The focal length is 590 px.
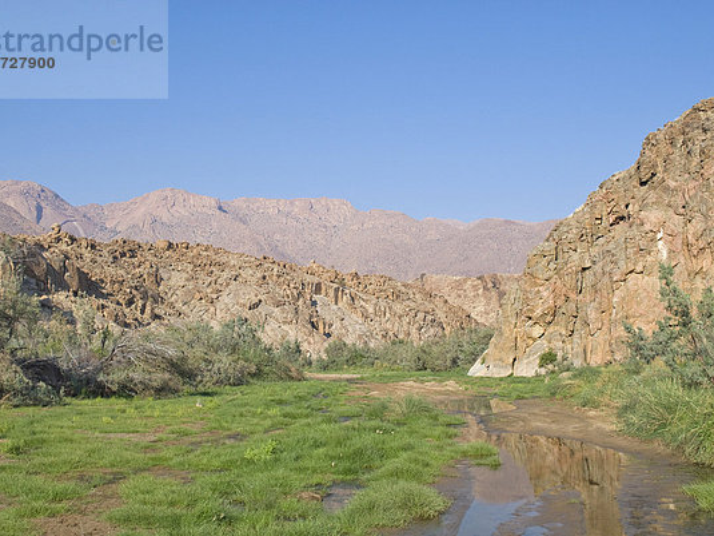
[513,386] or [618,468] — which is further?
[513,386]

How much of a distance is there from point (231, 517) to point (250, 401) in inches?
602

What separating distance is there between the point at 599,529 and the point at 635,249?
31602 millimetres

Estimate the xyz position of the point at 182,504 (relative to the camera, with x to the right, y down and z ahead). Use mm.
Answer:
(-2453, 3318, 8355)

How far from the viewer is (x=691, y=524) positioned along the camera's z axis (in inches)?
304

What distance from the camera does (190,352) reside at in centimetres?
3134

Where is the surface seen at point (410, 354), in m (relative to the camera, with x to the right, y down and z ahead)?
(5.52, 8.96, 61.01)

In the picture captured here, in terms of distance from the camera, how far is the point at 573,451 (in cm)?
1382

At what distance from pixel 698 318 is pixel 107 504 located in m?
14.7

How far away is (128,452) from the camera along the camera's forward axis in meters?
11.8

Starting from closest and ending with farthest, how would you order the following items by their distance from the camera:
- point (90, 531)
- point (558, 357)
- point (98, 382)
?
point (90, 531) → point (98, 382) → point (558, 357)

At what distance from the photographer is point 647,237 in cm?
3533

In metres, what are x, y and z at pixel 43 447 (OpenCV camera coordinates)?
(-6.29, 3.59, 11.99)

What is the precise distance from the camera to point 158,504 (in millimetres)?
8314

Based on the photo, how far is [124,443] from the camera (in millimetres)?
13057

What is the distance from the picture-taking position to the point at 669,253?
111 ft

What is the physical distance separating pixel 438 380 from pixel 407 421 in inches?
933

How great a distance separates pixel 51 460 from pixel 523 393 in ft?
77.3

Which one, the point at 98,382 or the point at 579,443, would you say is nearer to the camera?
the point at 579,443

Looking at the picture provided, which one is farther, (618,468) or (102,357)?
(102,357)

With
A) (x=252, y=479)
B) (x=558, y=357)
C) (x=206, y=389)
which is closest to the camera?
(x=252, y=479)

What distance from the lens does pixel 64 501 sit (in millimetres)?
8415

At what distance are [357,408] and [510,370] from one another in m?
25.8
